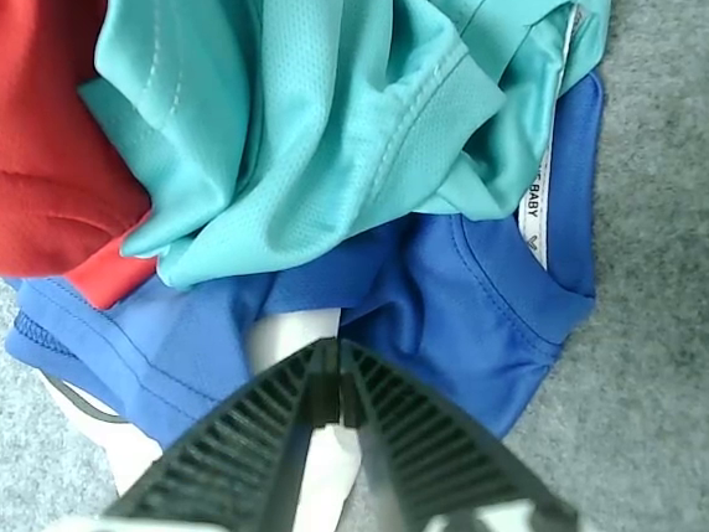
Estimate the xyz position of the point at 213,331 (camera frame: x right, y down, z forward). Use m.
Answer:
(-0.039, 0.018, 0.155)

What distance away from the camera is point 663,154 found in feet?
0.67

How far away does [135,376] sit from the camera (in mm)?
170

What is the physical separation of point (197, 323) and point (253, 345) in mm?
17

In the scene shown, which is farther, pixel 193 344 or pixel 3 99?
pixel 193 344

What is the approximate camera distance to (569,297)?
7.90 inches

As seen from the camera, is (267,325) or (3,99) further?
(267,325)

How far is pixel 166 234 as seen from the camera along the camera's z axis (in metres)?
0.16

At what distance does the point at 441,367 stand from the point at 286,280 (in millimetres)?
84

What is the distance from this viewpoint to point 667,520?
7.63 inches

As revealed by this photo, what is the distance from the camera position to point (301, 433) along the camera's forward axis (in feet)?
0.35

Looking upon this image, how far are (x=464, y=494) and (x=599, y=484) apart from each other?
14.4 cm

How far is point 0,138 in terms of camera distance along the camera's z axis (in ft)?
0.39

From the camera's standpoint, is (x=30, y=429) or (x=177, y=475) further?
(x=30, y=429)

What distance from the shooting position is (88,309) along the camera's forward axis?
0.705ft

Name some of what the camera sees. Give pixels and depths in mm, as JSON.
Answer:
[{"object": "teal shirt", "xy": [322, 97], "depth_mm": 137}, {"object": "white shirt", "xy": [285, 337], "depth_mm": 166}, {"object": "blue shirt", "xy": [470, 319], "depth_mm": 216}, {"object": "small white label", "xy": [538, 213], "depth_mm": 211}, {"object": "red shirt", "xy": [36, 145], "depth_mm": 126}]

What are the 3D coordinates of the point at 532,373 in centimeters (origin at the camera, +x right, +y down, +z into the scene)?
(6.5, 3.9, 20.2)

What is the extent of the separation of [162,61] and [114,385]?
4.46 inches
